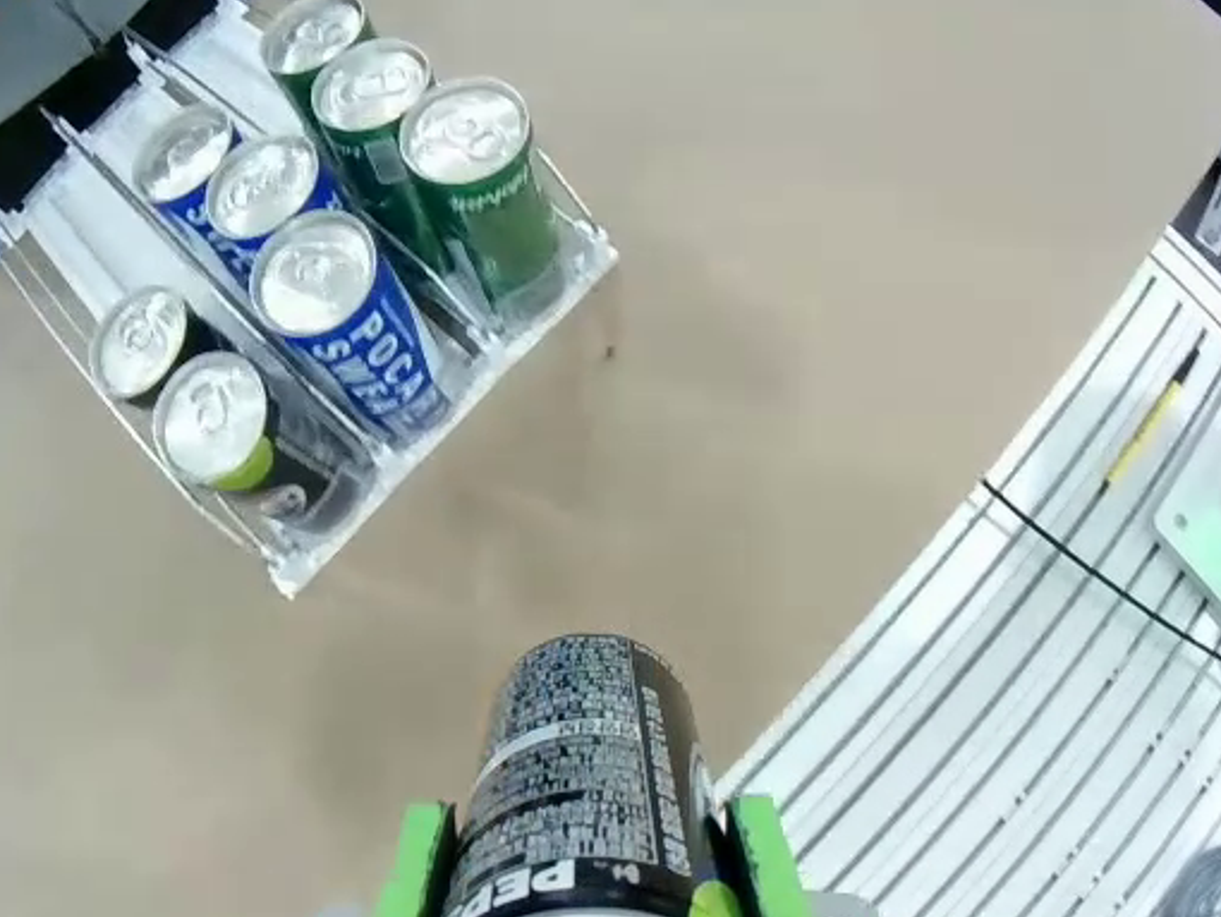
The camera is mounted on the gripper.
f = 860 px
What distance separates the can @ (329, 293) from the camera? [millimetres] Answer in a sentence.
From the lens, the can @ (329, 293) is about 300 mm away.
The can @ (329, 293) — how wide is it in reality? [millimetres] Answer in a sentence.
The width of the can @ (329, 293) is 45 mm.
